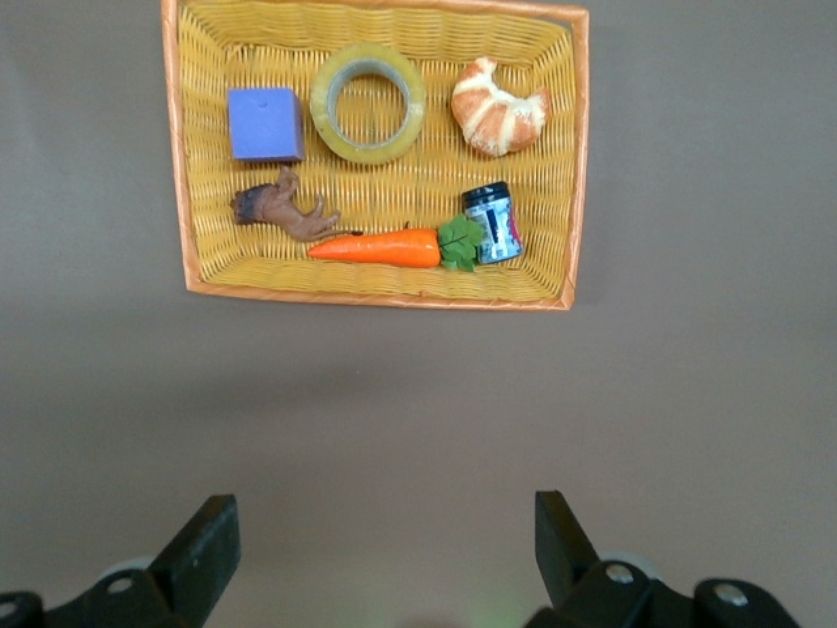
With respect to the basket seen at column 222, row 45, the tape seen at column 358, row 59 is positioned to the right in the frame.
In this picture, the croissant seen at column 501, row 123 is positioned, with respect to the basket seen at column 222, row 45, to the right.
